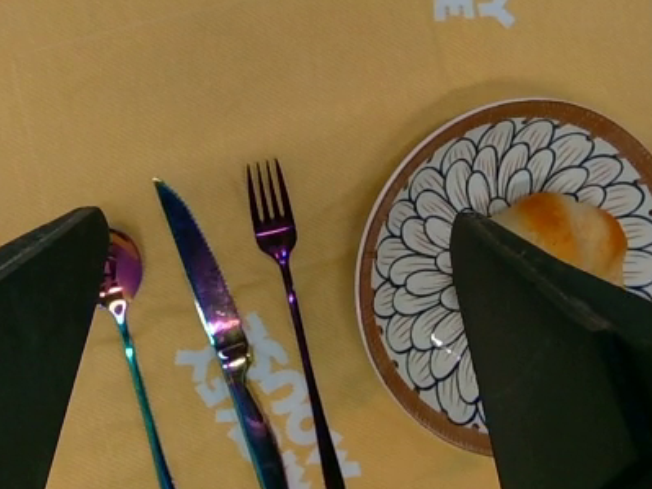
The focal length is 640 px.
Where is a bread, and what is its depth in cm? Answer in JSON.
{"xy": [579, 234], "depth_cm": 35.4}
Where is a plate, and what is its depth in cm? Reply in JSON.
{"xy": [502, 152], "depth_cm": 38.0}
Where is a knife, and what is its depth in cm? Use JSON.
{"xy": [216, 305], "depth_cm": 36.3}
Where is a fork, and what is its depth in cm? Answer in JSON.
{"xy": [270, 213], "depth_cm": 36.6}
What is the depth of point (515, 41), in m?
0.39
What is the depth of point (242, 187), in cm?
36.4
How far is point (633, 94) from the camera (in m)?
0.41
